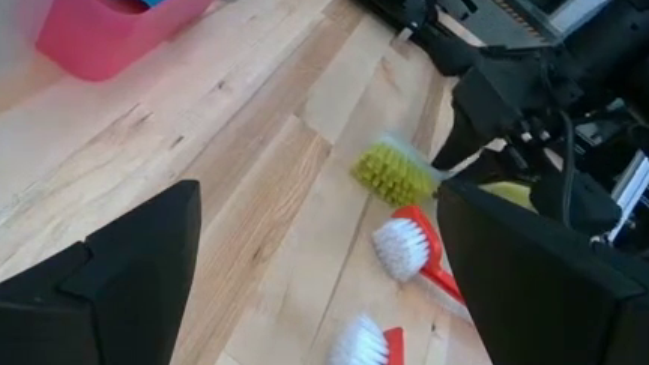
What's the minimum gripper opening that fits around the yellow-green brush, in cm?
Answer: 6.4
